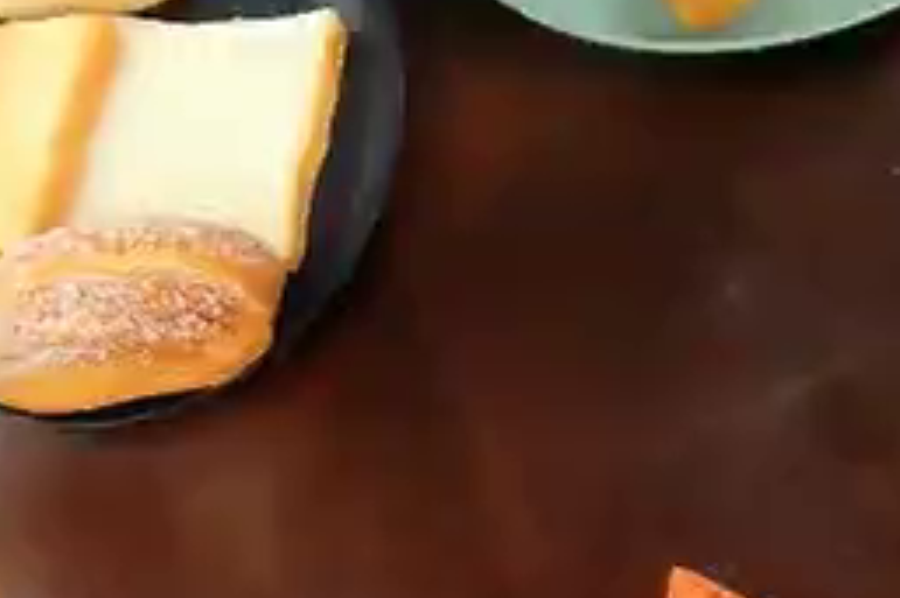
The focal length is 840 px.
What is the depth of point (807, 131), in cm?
29.9
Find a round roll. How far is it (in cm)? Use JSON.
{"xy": [92, 316], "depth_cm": 28.5}
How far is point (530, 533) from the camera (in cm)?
29.7
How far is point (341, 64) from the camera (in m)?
0.346
